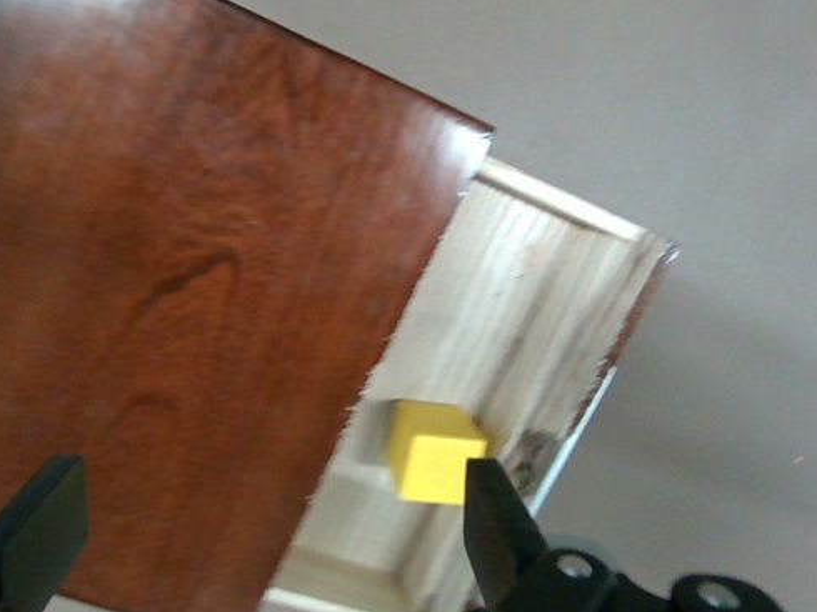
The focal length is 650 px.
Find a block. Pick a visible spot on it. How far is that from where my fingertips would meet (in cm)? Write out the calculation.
Where the fingertips would meet: pixel (274, 491), depth ~ 16.4 cm
Block: pixel (434, 439), depth ~ 41.4 cm
Ahead = object depth - fingertip depth = 41.4 - 16.4 = 25.0 cm
Right of the fingertips ~ 8.7 cm
Down from the fingertips ~ 6.1 cm
Distance = sqrt(ahead**2 + right**2 + down**2) = sqrt(25.0**2 + 8.7**2 + 6.1**2) = 27.2 cm
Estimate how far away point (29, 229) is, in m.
0.325
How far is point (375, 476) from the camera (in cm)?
47.0
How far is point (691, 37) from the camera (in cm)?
54.2
